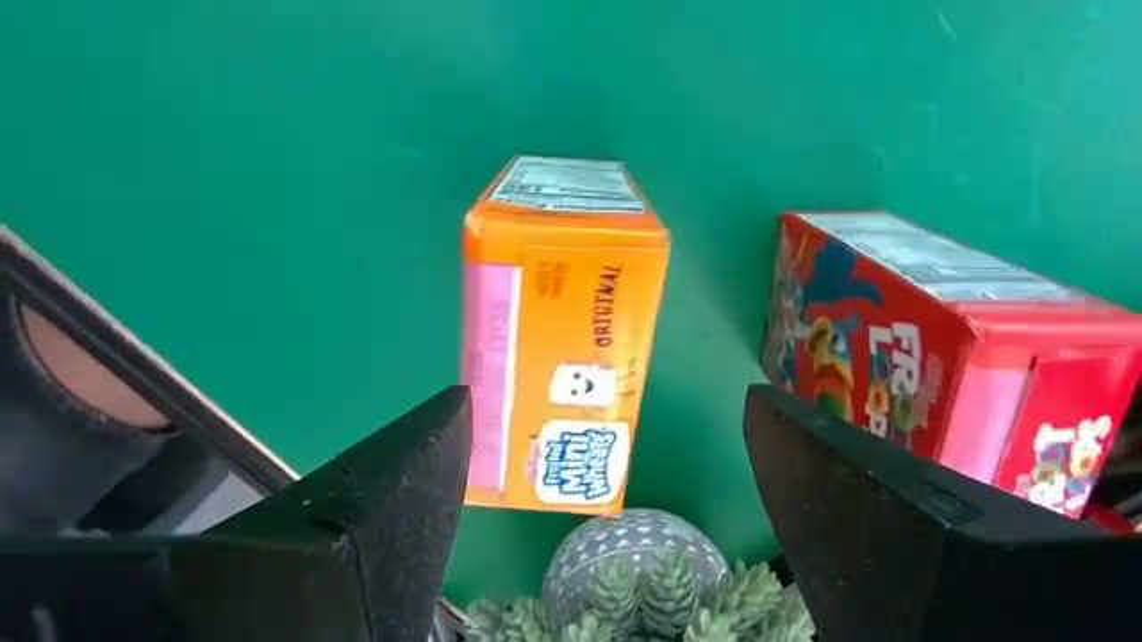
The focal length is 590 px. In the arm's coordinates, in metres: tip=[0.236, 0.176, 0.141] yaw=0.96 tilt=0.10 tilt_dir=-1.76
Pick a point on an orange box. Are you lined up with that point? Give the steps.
Orange box: pixel (562, 339)
Spot straight below the gripper: (625, 367)
Gap right in the image ≈ -0.014 m
Gap up in the image ≈ 0.007 m
Image right, in the arm's axes = (cos(yaw), sin(yaw)) = (cos(0.96), sin(0.96)) = (0.574, 0.819)
Image up, in the arm's axes = (-sin(yaw), cos(yaw)) = (-0.819, 0.574)
Move = gap right · image right + gap up · image up = -0.014 · (0.574, 0.819) + 0.007 · (-0.819, 0.574) = (-0.014, -0.007) m
Goal = tip + move = (0.236, 0.176) + (-0.014, -0.007) = (0.222, 0.169) m
Length of the move = √((-0.014)² + (-0.007)²) = 0.016 m
Lined up (within 0.02 m)? 0.016 < 0.02, so yes
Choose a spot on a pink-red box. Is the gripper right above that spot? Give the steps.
Pink-red box: pixel (928, 339)
Spot straight below the gripper: (625, 367)
Gap right in the image ≈ 0.073 m
Gap up in the image ≈ 0.001 m
Image right, in the arm's axes = (cos(yaw), sin(yaw)) = (cos(0.96), sin(0.96)) = (0.574, 0.819)
Image up, in the arm's axes = (-sin(yaw), cos(yaw)) = (-0.819, 0.574)
Move = gap right · image right + gap up · image up = 0.073 · (0.574, 0.819) + 0.001 · (-0.819, 0.574) = (0.041, 0.060) m
Goal = tip + move = (0.236, 0.176) + (0.041, 0.060) = (0.277, 0.236) m
Length of the move = √(0.041² + 0.060²) = 0.073 m
Lined up (within 0.02 m)? 0.073 ≥ 0.02, so no
